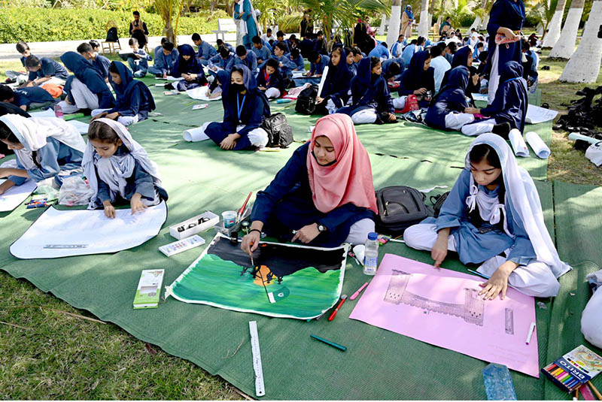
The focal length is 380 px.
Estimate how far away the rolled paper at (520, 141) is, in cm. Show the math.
Opposite edges: (512, 128), (525, 157)
Real size ≈ 38.2 cm
Size in the image = sqrt((525 - 512)^2 + (157 - 128)^2) = 32 px
Distance = focal length * real size / size in the image = 380 * 38.2 / 32 = 453.6 cm
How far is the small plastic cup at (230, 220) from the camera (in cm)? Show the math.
Opposite edges: (229, 210), (229, 228)
Real size ≈ 14.5 cm
Size in the image = 228 - 210 = 18 px
Distance = focal length * real size / size in the image = 380 * 14.5 / 18 = 306.1 cm
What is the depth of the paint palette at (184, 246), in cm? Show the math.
Opposite edges: (161, 252), (204, 238)
Real size ≈ 34.1 cm
Size in the image = sqrt((204 - 161)^2 + (252 - 238)^2) = 45 px
Distance = focal length * real size / size in the image = 380 * 34.1 / 45 = 288.0 cm
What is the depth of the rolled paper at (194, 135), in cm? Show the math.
Opposite edges: (183, 138), (205, 133)
Real size ≈ 31.5 cm
Size in the image = sqrt((205 - 183)^2 + (138 - 133)^2) = 23 px
Distance = focal length * real size / size in the image = 380 * 31.5 / 23 = 520.4 cm
